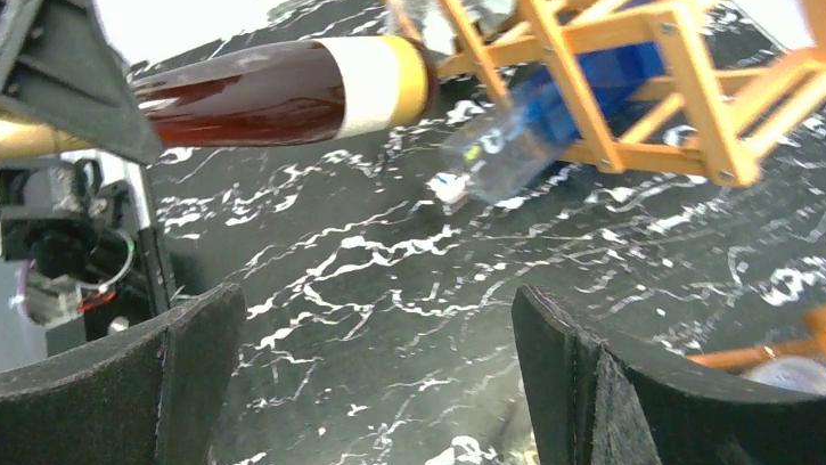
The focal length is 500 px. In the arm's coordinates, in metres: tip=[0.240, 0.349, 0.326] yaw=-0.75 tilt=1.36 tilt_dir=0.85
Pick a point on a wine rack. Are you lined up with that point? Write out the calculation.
Wine rack: at (694, 95)
Spot straight below the gripper: (444, 424)
Gap right in the image ~ 0.172 m
Gap up in the image ~ 0.159 m
Image right, in the arm's axes = (cos(yaw), sin(yaw)) = (cos(-0.75), sin(-0.75)) = (0.732, -0.682)
Image up, in the arm's axes = (-sin(yaw), cos(yaw)) = (0.682, 0.732)
Move = gap right * image right + gap up * image up = 0.172 * (0.732, -0.682) + 0.159 * (0.682, 0.732) = (0.234, -0.001) m
Target = tip + move = (0.240, 0.349) + (0.234, -0.001) = (0.474, 0.348) m
Length of the move = sqrt(0.234**2 + (-0.001)**2) = 0.234 m
Lined up (within 0.02 m)? 0.234 >= 0.02, so no
